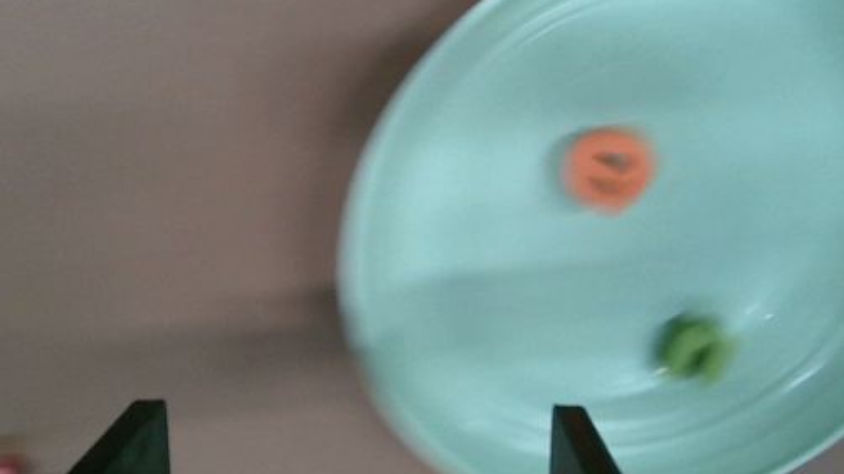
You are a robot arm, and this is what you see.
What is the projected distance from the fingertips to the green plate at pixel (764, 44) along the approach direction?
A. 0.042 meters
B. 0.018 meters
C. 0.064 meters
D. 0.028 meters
A
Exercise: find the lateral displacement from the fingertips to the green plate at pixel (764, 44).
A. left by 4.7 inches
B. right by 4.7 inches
B
